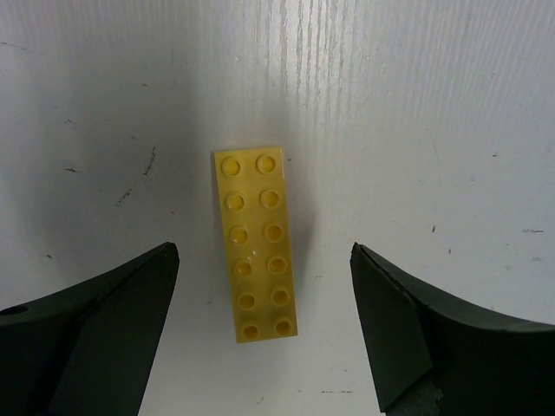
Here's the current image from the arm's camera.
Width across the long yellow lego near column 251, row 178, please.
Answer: 3.1 centimetres
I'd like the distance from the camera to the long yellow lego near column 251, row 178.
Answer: 15.9 centimetres
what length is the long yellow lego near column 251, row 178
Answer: 9.3 centimetres
